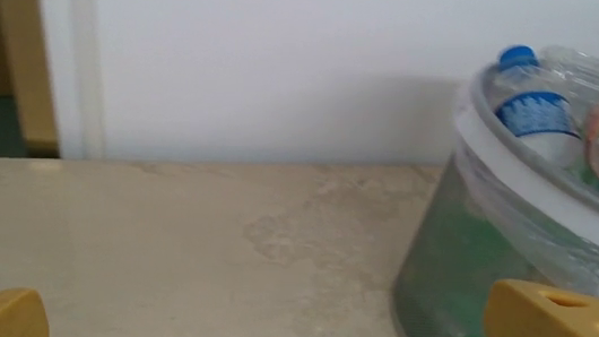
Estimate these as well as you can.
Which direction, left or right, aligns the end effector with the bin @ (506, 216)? Looks like right.
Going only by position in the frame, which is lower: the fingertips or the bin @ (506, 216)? In the frame, the fingertips appear lower than the bin @ (506, 216).
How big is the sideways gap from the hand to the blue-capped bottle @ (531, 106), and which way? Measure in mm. It's 209mm to the right.
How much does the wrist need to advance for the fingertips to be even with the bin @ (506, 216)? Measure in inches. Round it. 7in in the pointing direction.
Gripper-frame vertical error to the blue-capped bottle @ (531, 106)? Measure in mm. The gripper should go 51mm down.
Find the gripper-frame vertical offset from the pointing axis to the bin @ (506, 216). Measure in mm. It's 113mm down.
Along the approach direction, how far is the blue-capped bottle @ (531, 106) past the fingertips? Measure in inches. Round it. Close to 10in.
